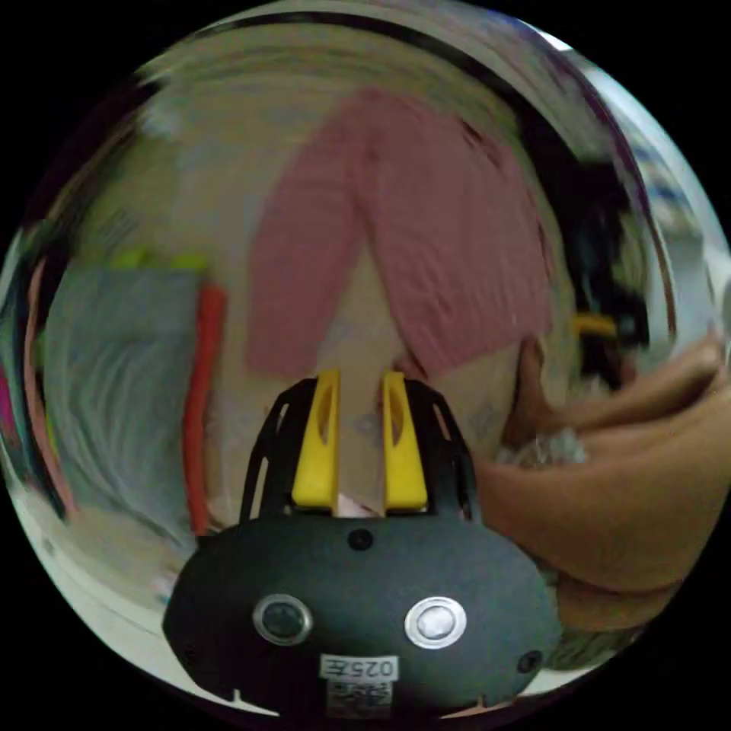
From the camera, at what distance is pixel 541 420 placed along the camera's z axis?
0.355 metres

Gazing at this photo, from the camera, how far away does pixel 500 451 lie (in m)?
0.422
